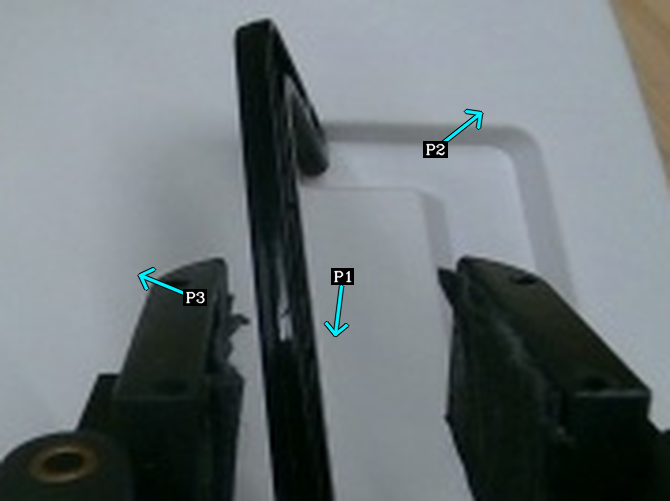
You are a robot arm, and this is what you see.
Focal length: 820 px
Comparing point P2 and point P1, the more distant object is point P2.
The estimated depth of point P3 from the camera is 6.4 inches.
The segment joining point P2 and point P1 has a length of 2.7 inches.
